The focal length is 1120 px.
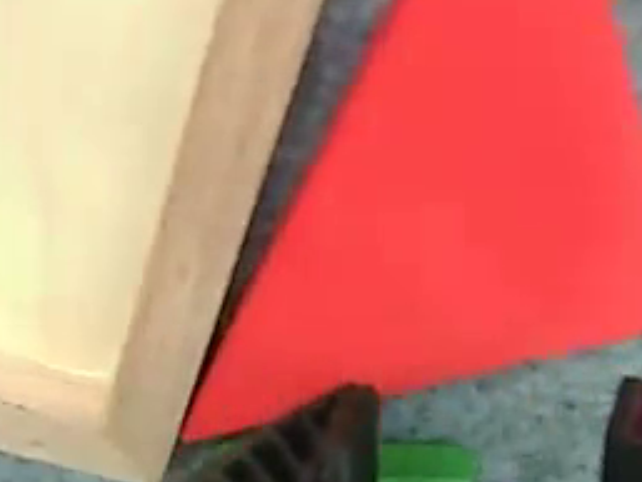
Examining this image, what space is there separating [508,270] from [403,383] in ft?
0.072

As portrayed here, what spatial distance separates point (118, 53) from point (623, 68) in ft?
0.179

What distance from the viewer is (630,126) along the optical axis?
118 mm

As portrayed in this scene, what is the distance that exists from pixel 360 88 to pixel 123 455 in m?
0.061

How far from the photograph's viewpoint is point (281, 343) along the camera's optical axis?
0.141m

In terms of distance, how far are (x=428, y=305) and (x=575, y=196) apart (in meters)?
0.023

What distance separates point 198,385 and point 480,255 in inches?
1.65

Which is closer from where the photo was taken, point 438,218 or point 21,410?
point 438,218

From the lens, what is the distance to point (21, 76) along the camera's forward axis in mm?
129

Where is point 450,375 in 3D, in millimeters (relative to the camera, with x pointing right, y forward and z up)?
(16, 142, -17)

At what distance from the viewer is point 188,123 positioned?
0.122m

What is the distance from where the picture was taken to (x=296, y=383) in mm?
145

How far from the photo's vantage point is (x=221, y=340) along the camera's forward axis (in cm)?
14.5

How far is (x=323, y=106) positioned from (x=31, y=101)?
0.032 meters

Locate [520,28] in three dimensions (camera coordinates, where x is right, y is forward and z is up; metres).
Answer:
(0.020, 0.114, 0.022)

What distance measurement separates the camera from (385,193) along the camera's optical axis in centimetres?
12.7

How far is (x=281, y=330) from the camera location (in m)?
0.140

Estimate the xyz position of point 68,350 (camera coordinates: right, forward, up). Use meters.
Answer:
(-0.032, 0.151, -0.014)

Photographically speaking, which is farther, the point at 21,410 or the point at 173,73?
the point at 21,410

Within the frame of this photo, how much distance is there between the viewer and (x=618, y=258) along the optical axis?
0.422ft
